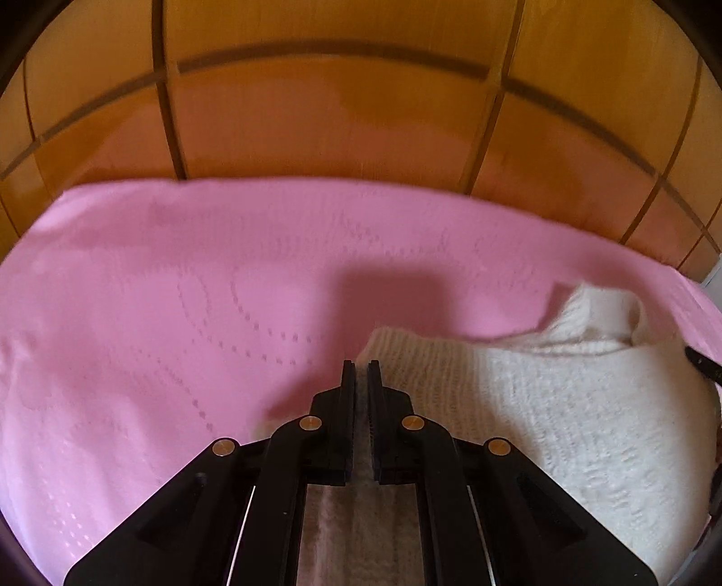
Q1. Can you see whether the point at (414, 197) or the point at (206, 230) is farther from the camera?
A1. The more distant is the point at (414, 197).

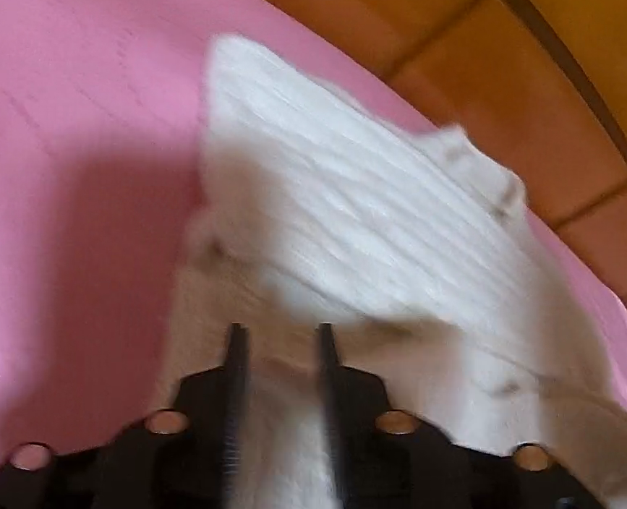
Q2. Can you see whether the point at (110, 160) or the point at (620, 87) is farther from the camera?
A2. The more distant is the point at (620, 87).

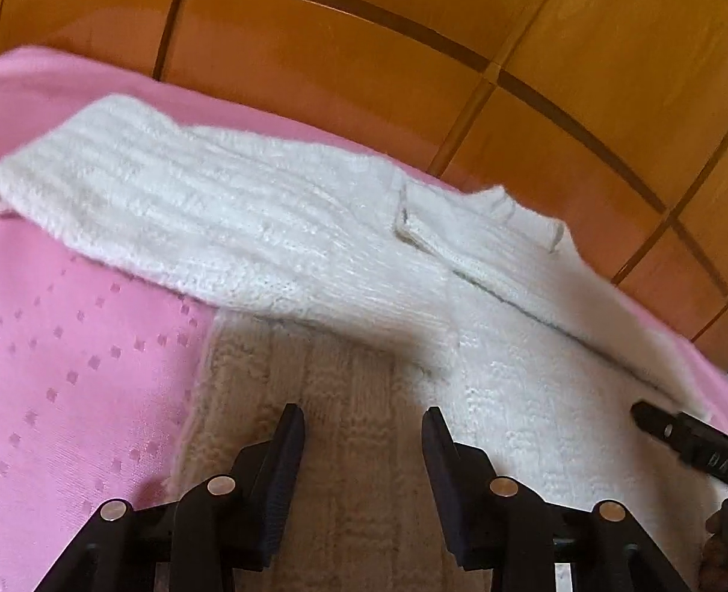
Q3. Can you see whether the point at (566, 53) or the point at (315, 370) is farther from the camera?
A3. The more distant is the point at (566, 53).

